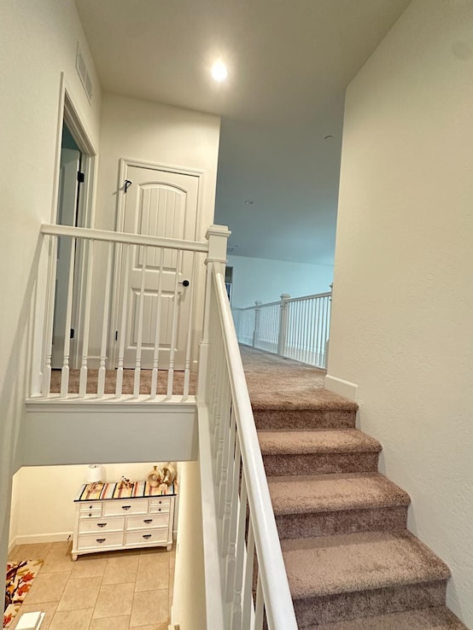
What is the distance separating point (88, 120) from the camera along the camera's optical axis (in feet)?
8.45

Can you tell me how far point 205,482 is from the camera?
1.47 m

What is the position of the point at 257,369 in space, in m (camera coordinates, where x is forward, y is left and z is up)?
(3.59, -0.23, -0.62)

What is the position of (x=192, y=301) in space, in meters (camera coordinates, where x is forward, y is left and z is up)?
(2.02, 0.28, 0.08)

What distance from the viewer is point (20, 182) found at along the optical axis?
4.96 ft

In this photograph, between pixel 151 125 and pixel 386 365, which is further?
pixel 151 125

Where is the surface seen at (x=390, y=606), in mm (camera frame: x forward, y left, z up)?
(1319, -650, -1233)

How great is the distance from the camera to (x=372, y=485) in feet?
5.60

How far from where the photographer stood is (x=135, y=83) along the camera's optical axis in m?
2.82

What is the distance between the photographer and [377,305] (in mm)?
2042

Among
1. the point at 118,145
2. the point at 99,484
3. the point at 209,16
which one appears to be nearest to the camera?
the point at 209,16

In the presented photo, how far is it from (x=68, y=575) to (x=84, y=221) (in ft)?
13.1

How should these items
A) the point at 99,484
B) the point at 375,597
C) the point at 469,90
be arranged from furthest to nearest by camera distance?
the point at 99,484
the point at 469,90
the point at 375,597

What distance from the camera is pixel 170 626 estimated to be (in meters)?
2.85

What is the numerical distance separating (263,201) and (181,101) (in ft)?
7.94

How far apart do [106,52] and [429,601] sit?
3.89 metres

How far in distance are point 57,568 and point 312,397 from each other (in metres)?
3.90

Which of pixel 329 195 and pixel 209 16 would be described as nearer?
pixel 209 16

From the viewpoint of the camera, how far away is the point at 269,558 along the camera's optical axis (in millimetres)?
763

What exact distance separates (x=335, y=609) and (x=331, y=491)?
0.47 m

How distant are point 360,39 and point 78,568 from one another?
19.1 feet

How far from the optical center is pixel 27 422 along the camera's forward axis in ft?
5.52

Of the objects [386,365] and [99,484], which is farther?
[99,484]
